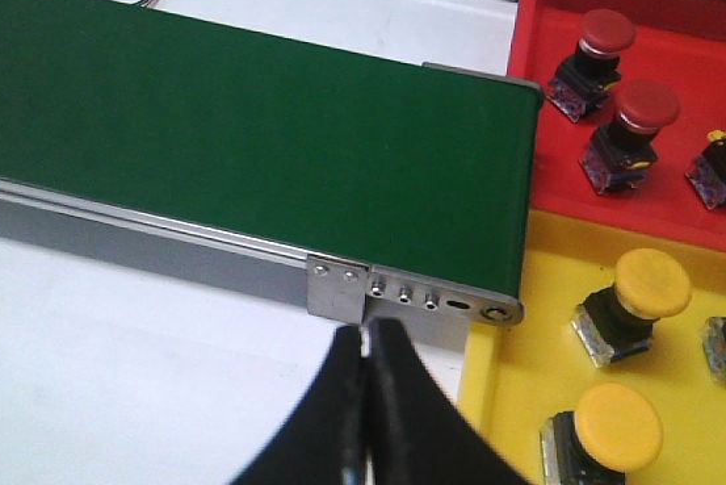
forward TCP travel left to the yellow button at [619, 425]: 133 millimetres
the yellow tray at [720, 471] distance (gripper tips): 316 millimetres
the yellow button at [619, 425] L-R distance from jaws: 106 millimetres right
lateral correction for the red-capped button at [607, 30]: Right
end effector to the red-capped button at [607, 30] axial: 343 millimetres
